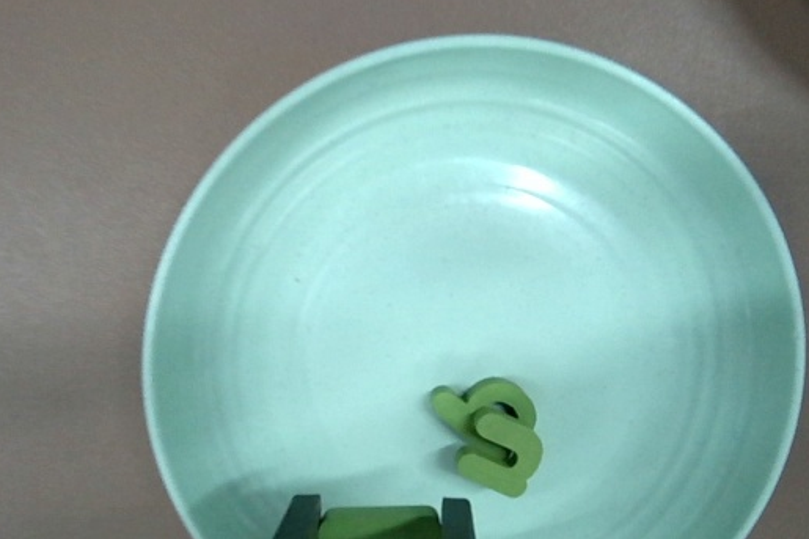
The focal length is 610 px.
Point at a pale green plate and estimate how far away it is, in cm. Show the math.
Location: (456, 211)
Edge pixels: (159, 271), (803, 353)
Apparent size = √((803 - 159)² + (353 - 271)²) = 649 px
True size ≈ 19.2 cm
Distance = focal length × true size / apparent size = 610 × 19.2 / 649 = 18.0 cm
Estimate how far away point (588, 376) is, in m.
0.207
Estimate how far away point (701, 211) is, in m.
0.187
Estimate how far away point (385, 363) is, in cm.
20.6
